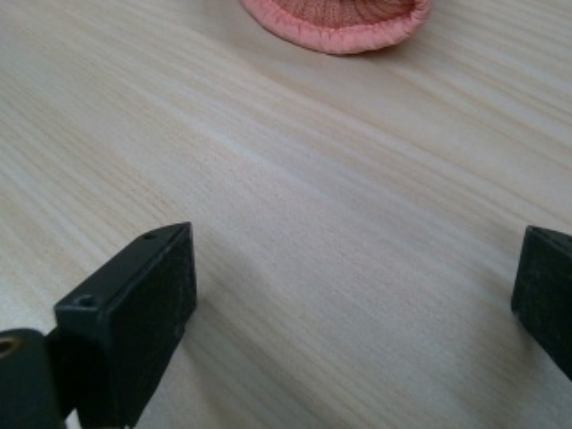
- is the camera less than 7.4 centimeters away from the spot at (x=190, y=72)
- no
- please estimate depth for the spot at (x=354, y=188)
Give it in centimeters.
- 11.8 centimeters
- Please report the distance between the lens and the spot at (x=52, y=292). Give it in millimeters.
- 109 millimeters
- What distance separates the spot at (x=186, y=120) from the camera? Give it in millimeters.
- 135 millimeters
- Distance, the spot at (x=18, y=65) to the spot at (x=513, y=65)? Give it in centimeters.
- 18.7 centimeters
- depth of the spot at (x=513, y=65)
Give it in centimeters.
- 14.0 centimeters
